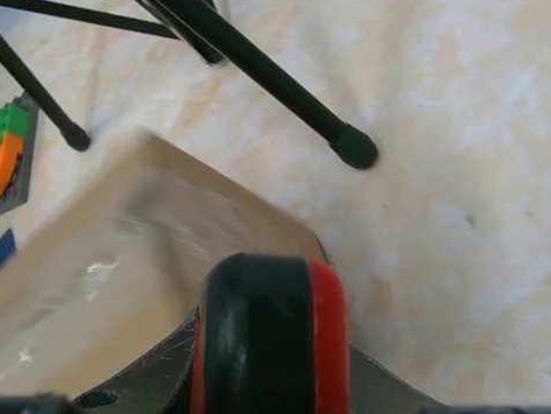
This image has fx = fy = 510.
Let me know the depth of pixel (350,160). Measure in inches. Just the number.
10.8
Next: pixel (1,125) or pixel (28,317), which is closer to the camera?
pixel (28,317)
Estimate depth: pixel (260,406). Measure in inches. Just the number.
2.7
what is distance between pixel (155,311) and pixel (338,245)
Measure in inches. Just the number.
4.6
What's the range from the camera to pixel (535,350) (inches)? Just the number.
8.1
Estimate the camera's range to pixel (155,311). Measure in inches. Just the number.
7.7
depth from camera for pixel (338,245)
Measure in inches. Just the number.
10.8
